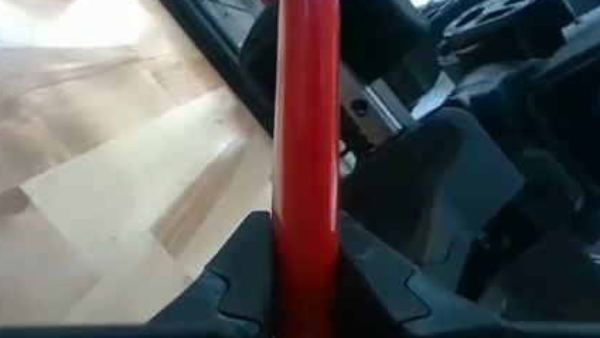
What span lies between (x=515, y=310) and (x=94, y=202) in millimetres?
153

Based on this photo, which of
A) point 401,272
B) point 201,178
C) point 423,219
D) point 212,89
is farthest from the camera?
point 212,89

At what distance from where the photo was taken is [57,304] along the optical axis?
0.136 metres

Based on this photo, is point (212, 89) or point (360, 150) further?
point (212, 89)

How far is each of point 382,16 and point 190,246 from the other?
0.138 metres

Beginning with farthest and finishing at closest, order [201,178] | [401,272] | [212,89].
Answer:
[212,89] → [201,178] → [401,272]

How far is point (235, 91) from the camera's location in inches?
18.01

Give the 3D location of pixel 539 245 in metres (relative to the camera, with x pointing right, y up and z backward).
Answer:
(0.073, -0.023, -0.149)

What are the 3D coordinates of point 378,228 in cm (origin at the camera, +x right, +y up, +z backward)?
(2.3, -1.8, -14.1)

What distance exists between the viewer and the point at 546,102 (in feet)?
0.550

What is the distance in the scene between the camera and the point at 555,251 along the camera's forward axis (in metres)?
0.147

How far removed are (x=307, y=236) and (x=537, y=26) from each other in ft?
0.692

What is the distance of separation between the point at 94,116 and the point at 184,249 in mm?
80

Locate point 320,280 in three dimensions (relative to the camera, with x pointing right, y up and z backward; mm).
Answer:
(3, -19, -78)

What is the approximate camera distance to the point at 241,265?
0.075 meters

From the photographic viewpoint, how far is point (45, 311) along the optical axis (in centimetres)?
13.1

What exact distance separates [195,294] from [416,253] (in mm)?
77

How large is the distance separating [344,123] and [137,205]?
102 mm

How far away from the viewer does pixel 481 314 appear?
65mm

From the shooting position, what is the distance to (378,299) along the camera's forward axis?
69 millimetres

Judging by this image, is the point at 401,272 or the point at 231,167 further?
the point at 231,167

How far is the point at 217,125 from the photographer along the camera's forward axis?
0.360 metres

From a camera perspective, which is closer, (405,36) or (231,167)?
(405,36)
